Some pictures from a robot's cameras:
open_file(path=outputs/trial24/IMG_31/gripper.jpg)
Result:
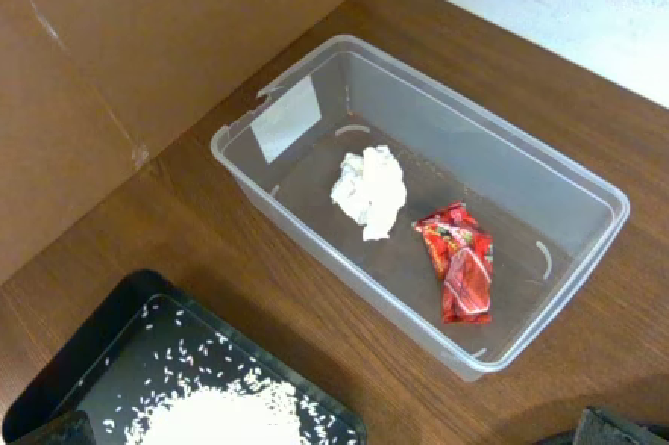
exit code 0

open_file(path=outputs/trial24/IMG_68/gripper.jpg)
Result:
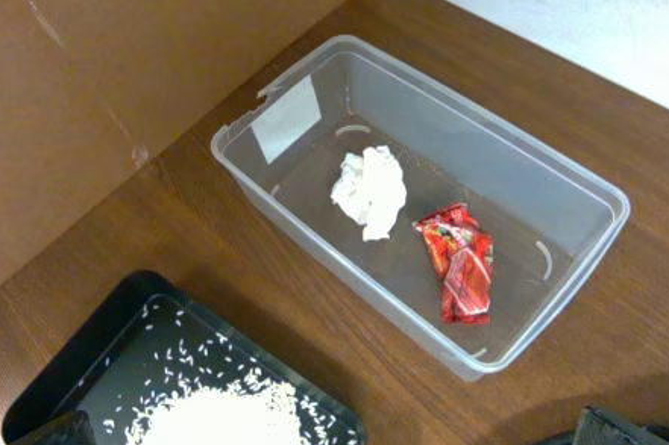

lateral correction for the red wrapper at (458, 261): right 10.4 centimetres
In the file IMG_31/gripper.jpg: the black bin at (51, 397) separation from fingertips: 43.0 centimetres
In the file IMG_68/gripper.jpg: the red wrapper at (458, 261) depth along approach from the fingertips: 32.1 centimetres
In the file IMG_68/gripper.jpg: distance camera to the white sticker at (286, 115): 49.9 centimetres
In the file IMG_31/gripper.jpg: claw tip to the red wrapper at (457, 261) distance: 35.7 centimetres
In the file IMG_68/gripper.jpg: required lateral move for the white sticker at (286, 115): left
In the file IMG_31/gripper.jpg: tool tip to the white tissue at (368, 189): 40.3 centimetres
